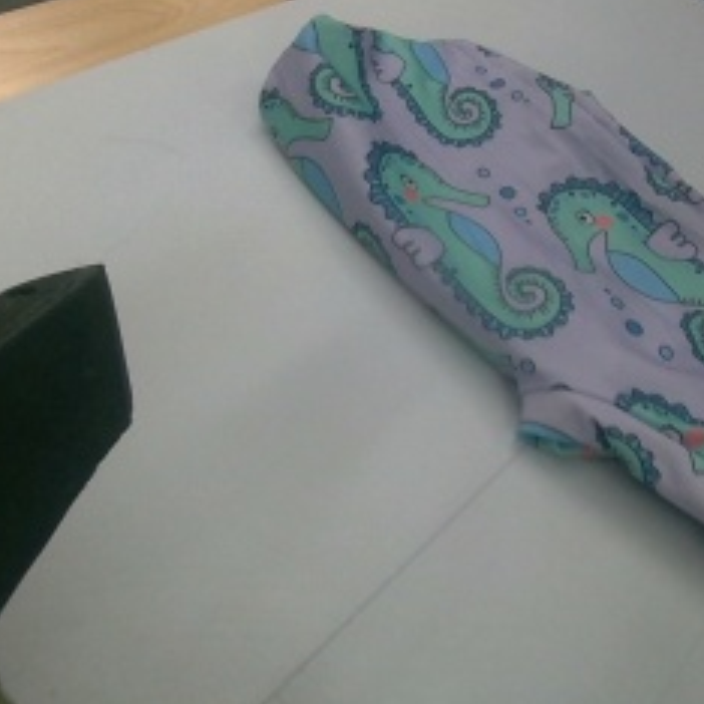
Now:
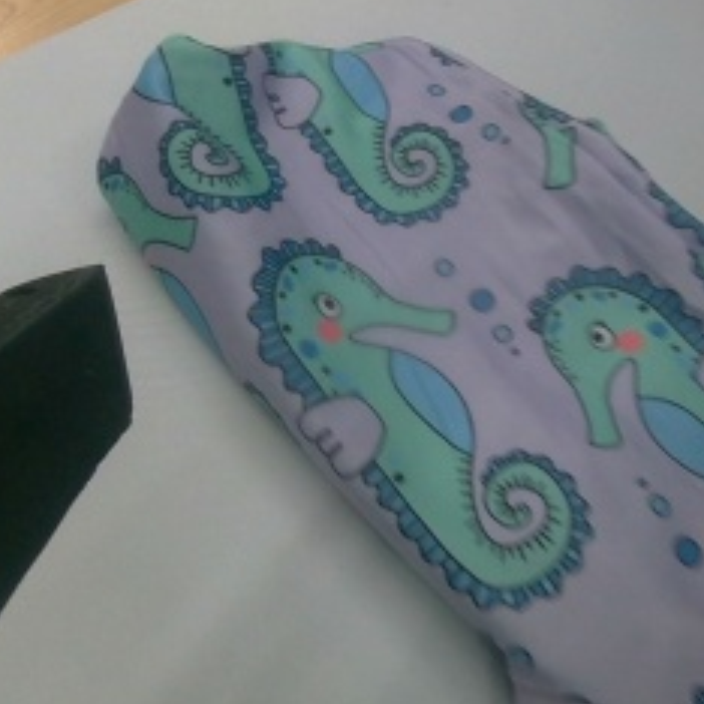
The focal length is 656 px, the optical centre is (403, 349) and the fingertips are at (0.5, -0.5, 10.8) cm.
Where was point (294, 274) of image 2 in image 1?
[390, 160]
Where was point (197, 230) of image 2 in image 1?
[332, 126]
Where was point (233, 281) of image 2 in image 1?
[353, 156]
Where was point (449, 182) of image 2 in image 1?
[488, 124]
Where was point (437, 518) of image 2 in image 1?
[478, 292]
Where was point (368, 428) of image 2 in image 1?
[436, 245]
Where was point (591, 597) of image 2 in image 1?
[571, 339]
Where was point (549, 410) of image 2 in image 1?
[549, 251]
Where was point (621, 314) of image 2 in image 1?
[599, 206]
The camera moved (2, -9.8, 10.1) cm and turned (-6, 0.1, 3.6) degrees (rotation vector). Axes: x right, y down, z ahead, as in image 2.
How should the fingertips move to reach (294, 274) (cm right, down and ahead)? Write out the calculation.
Same point in image 1: (390, 160)
Lens distortion: small
Without the rotation = (390, 160) rotated by (6, -0.1, -3.6) degrees = (374, 84)
Parallax in y = 84 - 274 = -190 px
Pixels from centre = 84 - 349 = -265 px
Depth = (focal length × move down - pixels from centre × move ahead) / parallax = (656 × (-9.8) - (-265) × 10.1) / (-190) = (-6428.8 - (-2676.5)) / (-190) = -3752.3 / (-190) = 19.7 cm
Right of the camera = (x - centre x) × depth / focal length = (294 - 403) × 19.7 / 656 = -3.3 cm
Down from the camera = (y - centre y) × depth / focal length = (274 - 349) × 19.7 / 656 = -2.3 cm
From the fingertips = (right, down, depth) - fingertips = (-3.3, -2.3, 19.7) - (0.5, -0.5, 10.8) = (-3.8, -1.8, 8.9) cm
Would closing now pinch that exact spot? no
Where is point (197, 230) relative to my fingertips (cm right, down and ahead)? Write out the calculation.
Same point in image 1: (332, 126)
Lens distortion: small
Without the rotation = (332, 126) rotated by (6, -0.1, -3.6) degrees = (311, 51)
Parallax in y = 51 - 230 = -179 px
Pixels from centre = 51 - 349 = -298 px
Depth = (focal length × move down - pixels from centre × move ahead) / parallax = (656 × (-9.8) - (-298) × 10.1) / (-179) = (-6428.8 - (-3009.8)) / (-179) = -3419 / (-179) = 19.1 cm
Right of the camera = (x - centre x) × depth / focal length = (197 - 403) × 19.1 / 656 = -6.0 cm
Down from the camera = (y - centre y) × depth / focal length = (230 - 349) × 19.1 / 656 = -3.5 cm
From the fingertips = (right, down, depth) - fingertips = (-6.0, -3.5, 19.1) - (0.5, -0.5, 10.8) = (-6.5, -3.0, 8.3) cm
Would closing now pinch that exact spot? no
